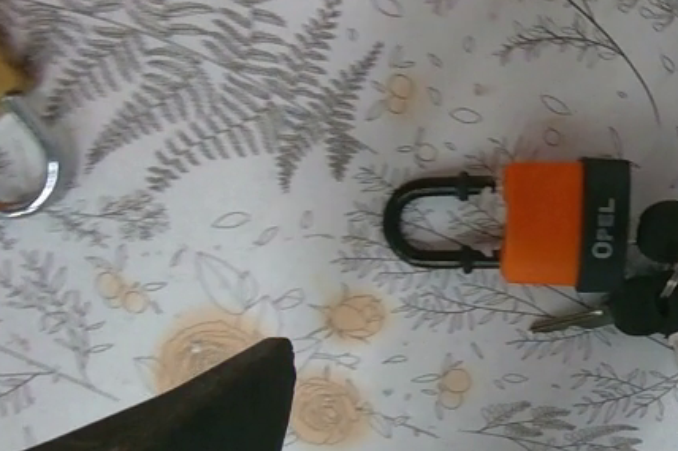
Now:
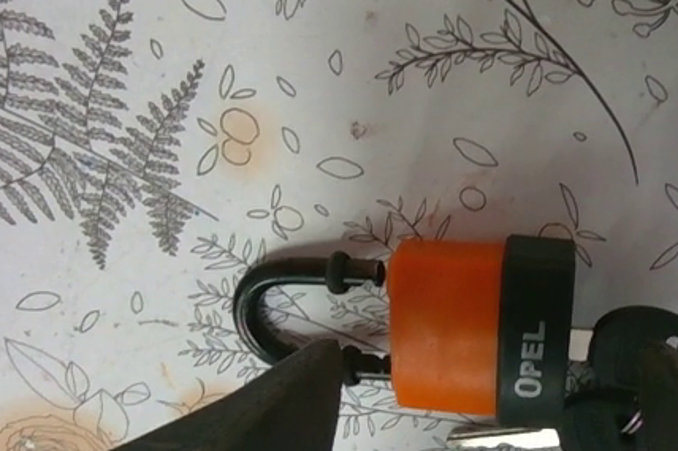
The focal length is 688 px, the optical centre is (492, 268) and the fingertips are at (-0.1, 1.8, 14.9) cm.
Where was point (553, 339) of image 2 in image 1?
[620, 213]
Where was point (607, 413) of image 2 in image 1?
[650, 289]
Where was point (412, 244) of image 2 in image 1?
[516, 165]
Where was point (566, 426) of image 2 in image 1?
[621, 299]
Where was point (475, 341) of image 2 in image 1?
[564, 227]
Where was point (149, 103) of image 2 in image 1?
[341, 70]
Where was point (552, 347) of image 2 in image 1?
[618, 219]
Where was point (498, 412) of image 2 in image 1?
[578, 282]
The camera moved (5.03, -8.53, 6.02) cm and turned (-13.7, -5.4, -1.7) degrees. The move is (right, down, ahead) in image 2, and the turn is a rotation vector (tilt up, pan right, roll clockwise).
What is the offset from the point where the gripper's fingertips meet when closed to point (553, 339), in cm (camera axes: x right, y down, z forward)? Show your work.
In image 1: (620, 213)
Lens distortion: small
With the camera's turn undone = (620, 213) rotated by (13.7, 5.4, 1.7) degrees = (701, 43)
Disparity in y = 43 - 339 = -296 px
Pixels from centre = 43 - 268 = -225 px
Depth = (focal length * move down - pixels from centre * move ahead) / disparity = (688 * (-8.53) - (-225) * 6.02) / (-296) = (-5868.64 - (-1354.5)) / (-296) = -4514.14 / (-296) = 15.3 cm
Right of the camera = (x - centre x) * depth / focal length = (553 - 492) * 15.3 / 688 = 1.4 cm
Down from the camera = (y - centre y) * depth / focal length = (339 - 268) * 15.3 / 688 = 1.6 cm
From the fingertips = (right, down, depth) - fingertips = (1.4, 1.6, 15.3) - (-0.1, 1.8, 14.9) = (1.5, -0.2, 0.4) cm
Between the fingers? yes
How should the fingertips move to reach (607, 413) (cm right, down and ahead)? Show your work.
In image 1: (650, 289)
Lens distortion: small
With the camera's turn undone = (650, 289) rotated by (13.7, 5.4, 1.7) degrees = (726, 127)
Disparity in y = 127 - 413 = -286 px
Pixels from centre = 127 - 268 = -141 px
Depth = (focal length * move down - pixels from centre * move ahead) / disparity = (688 * (-8.53) - (-141) * 6.02) / (-286) = (-5868.64 - (-848.82)) / (-286) = -5019.82 / (-286) = 17.6 cm
Right of the camera = (x - centre x) * depth / focal length = (607 - 492) * 17.6 / 688 = 2.9 cm
Down from the camera = (y - centre y) * depth / focal length = (413 - 268) * 17.6 / 688 = 3.7 cm
From the fingertips = (right, down, depth) - fingertips = (2.9, 3.7, 17.6) - (-0.1, 1.8, 14.9) = (3.0, 1.9, 2.7) cm
Between the fingers? no
